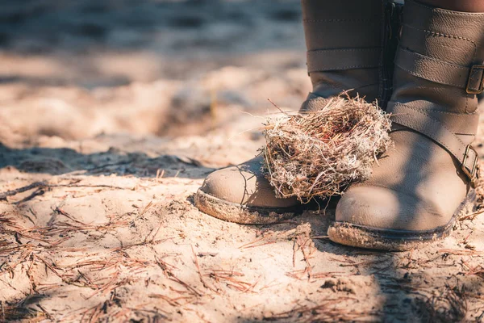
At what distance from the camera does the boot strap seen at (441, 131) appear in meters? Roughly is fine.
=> About 0.61 meters.
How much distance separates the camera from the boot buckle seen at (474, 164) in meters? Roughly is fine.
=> Looks like 0.62 meters.
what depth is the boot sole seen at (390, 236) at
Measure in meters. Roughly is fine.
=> That's 0.57 meters.
